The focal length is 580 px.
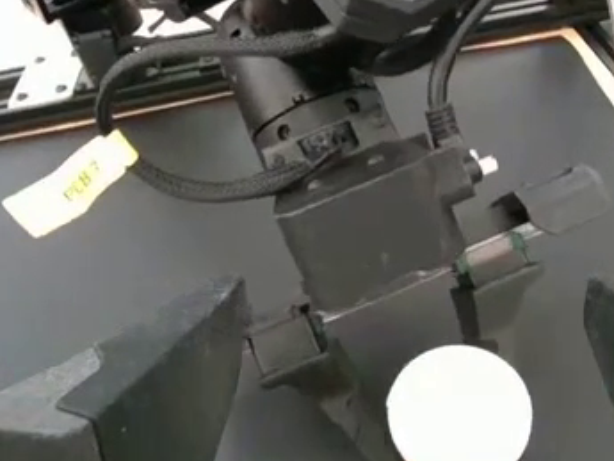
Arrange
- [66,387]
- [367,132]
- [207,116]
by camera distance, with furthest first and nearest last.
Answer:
[207,116]
[367,132]
[66,387]

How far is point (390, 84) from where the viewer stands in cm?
41.8

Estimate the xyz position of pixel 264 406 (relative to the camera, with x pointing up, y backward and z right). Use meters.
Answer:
(-0.081, -0.270, -0.019)

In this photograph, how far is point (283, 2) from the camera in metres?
0.171

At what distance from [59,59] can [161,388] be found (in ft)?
1.552

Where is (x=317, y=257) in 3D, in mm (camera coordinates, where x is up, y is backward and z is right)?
(-8, -166, 3)

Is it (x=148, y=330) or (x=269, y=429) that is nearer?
(x=148, y=330)

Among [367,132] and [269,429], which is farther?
[269,429]

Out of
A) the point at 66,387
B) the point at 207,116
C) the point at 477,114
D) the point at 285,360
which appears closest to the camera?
the point at 66,387

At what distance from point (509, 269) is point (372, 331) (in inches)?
3.76

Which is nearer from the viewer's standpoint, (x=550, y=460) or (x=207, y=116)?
(x=550, y=460)

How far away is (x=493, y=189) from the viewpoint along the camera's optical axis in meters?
0.331

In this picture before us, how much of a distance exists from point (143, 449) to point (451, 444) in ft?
0.421

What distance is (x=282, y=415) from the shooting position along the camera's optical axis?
0.266m

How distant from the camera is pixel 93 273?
348mm

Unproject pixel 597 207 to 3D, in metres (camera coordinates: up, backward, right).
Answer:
(0.008, -0.196, 0.104)

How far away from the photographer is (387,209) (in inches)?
6.34

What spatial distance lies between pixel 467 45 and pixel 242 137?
189mm

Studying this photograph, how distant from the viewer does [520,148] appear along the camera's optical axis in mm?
349

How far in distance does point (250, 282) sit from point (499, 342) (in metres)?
0.144

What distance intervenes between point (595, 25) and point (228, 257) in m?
0.332

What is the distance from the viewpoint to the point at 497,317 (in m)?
0.219

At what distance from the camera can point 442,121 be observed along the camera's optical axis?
0.176 m
